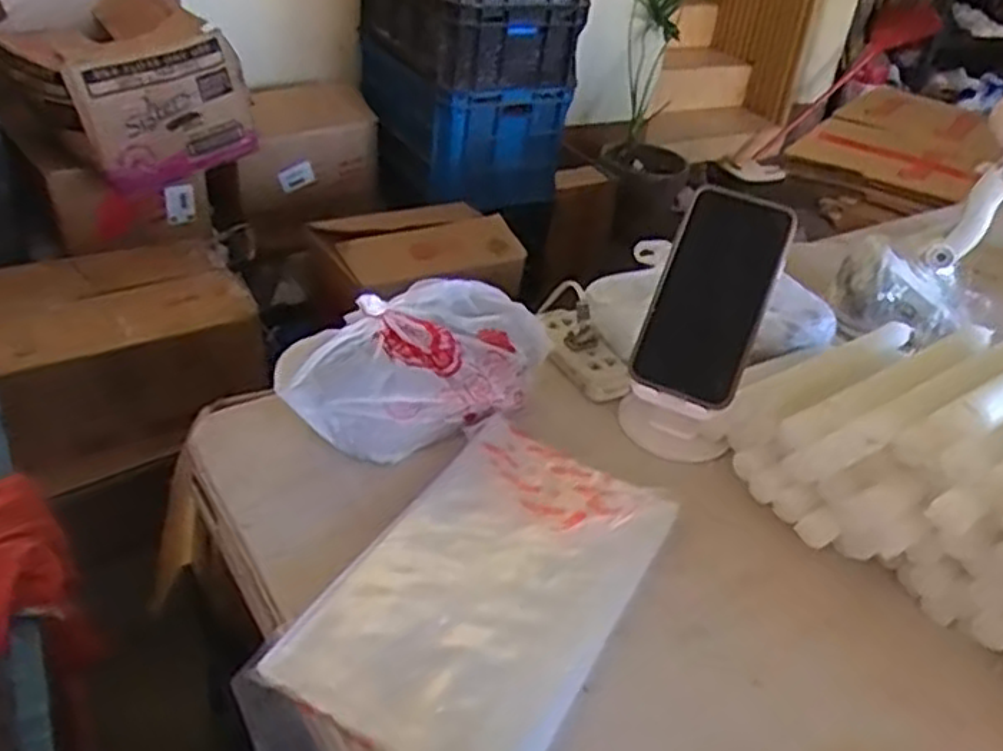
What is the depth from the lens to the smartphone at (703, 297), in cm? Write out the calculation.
Opposite edges: (749, 195), (674, 398)
True span parallel to the image plane ≈ 16.0 cm
Apparent span = √((749 − 674)² + (398 − 195)²) = 216 px
Focal length ≈ 840 px
Depth = focal length × true span / apparent span = 840 × 16.0 / 216 = 62.2 cm
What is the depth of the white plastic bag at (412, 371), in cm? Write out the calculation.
Opposite edges: (300, 418), (532, 313)
True span parallel to the image plane ≈ 19.1 cm
Apparent span = √((532 − 300)² + (418 − 313)²) = 255 px
Depth = focal length × true span / apparent span = 840 × 19.1 / 255 = 62.9 cm
